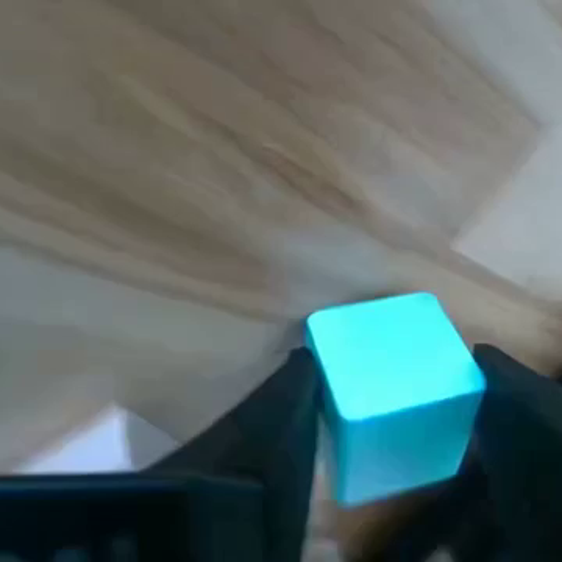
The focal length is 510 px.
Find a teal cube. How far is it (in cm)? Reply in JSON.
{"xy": [392, 387], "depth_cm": 9.1}
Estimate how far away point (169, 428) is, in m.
0.120
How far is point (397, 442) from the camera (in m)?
0.094
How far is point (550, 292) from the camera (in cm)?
15.1
